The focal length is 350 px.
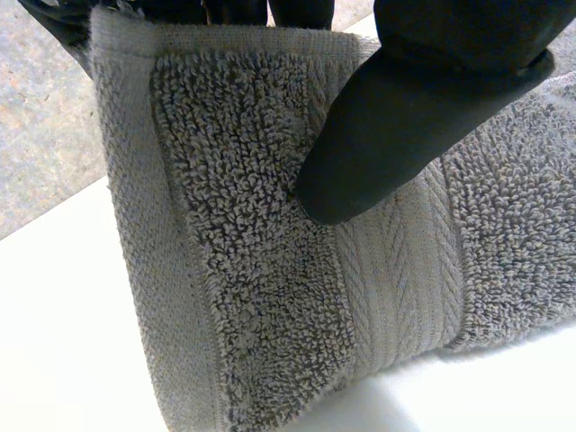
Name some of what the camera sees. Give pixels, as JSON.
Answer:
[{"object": "doubled towel", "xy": [243, 270]}]

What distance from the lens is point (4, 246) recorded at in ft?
1.851

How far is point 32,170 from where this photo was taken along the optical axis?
0.587 metres

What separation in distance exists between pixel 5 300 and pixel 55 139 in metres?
0.287

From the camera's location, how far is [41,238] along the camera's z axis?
0.534 metres

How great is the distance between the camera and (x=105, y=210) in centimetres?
52.7

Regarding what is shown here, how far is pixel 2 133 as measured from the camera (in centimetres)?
55.3

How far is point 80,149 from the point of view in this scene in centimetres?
61.5

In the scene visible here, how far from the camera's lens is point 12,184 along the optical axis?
57.8 centimetres

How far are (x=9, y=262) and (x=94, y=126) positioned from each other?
25.8cm

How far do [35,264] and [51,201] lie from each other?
17.7cm

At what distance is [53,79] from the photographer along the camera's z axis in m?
0.567

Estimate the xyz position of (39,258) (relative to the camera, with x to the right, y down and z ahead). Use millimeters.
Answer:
(-348, 56, 488)

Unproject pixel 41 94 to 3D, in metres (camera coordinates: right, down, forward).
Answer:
(-0.398, -0.202, 0.565)
